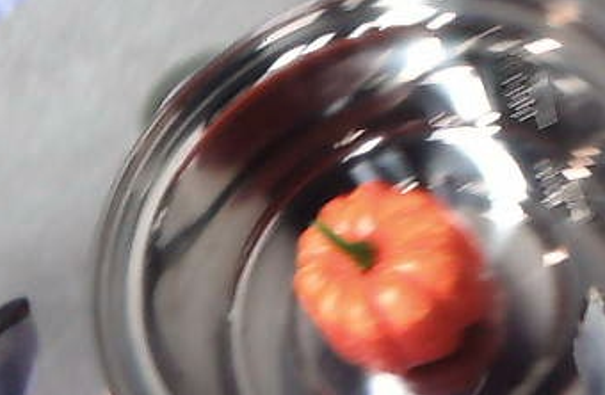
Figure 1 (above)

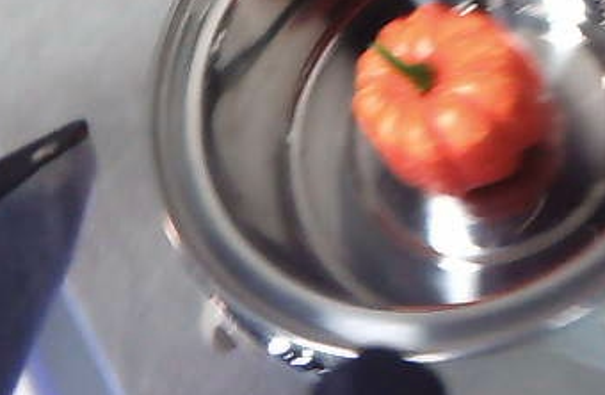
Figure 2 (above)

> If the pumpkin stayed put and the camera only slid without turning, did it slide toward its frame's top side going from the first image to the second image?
no
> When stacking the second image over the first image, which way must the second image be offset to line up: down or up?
down
